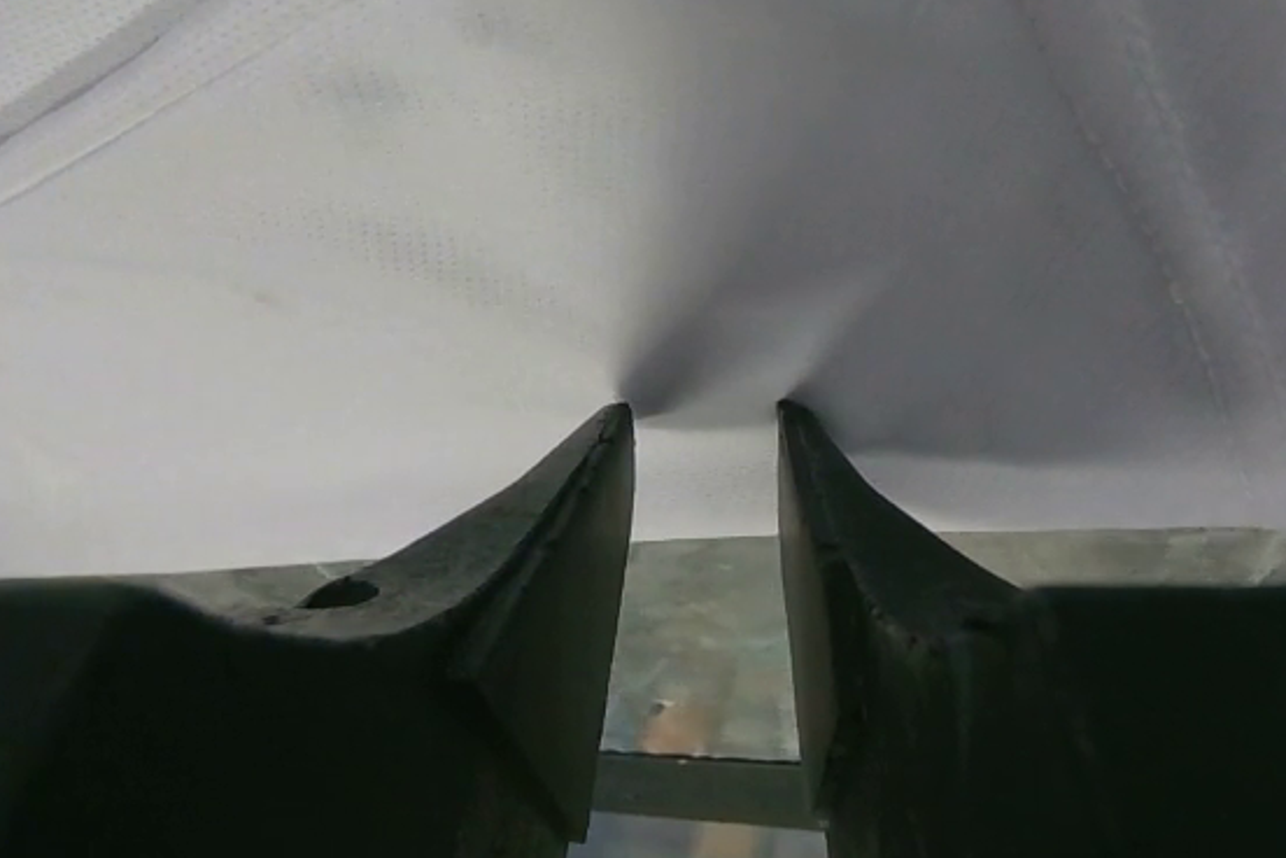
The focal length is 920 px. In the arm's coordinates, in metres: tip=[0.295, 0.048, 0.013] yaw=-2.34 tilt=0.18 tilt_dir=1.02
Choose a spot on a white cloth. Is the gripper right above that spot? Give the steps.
White cloth: pixel (434, 106)
Where the gripper would land: (705, 419)
Error right in the image ≈ -0.032 m
Error up in the image ≈ 0.059 m
Image right, in the arm's axes = (cos(yaw), sin(yaw)) = (cos(-2.34), sin(-2.34)) = (-0.696, -0.718)
Image up, in the arm's axes = (-sin(yaw), cos(yaw)) = (0.718, -0.696)
Move = error right × image right + error up × image up = -0.032 × (-0.696, -0.718) + 0.059 × (0.718, -0.696) = (0.065, -0.018) m
Target = tip + move = (0.295, 0.048) + (0.065, -0.018) = (0.360, 0.030) m
Distance to move = √(0.065² + (-0.018)²) = 0.067 m
Lined up (within 0.02 m)? 0.067 ≥ 0.02, so no
